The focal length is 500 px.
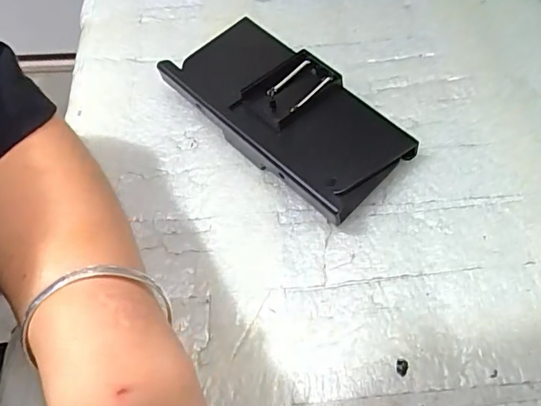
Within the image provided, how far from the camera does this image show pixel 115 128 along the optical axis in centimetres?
34.2

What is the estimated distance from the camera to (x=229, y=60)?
1.172ft

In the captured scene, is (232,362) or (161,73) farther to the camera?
(161,73)

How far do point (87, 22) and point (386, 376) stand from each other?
360 millimetres

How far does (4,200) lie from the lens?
206mm

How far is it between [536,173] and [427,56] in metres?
0.125

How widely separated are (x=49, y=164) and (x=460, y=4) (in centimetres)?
35.3

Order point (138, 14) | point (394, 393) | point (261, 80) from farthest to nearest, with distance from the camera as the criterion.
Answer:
point (138, 14) > point (261, 80) > point (394, 393)

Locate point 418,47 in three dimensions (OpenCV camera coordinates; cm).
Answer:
(11.5, -12.1, 38.8)

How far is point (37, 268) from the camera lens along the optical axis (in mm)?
194

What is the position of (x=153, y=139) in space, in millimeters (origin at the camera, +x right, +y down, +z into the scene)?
(-79, -43, 337)

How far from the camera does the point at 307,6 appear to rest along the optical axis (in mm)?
431

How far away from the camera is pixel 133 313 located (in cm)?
18.4

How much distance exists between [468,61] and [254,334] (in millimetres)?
262

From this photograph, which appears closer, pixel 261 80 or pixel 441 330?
pixel 441 330

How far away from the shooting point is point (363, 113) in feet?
1.068

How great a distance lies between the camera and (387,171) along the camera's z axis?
30.6 centimetres

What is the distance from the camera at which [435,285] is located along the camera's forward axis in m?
0.276

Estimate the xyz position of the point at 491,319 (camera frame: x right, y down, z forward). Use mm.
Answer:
(117, 62, 264)

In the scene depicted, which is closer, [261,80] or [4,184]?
[4,184]

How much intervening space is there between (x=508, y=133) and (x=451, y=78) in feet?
0.201

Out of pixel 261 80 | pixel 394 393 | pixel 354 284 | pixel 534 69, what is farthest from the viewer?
pixel 534 69

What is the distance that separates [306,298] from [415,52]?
22.2cm
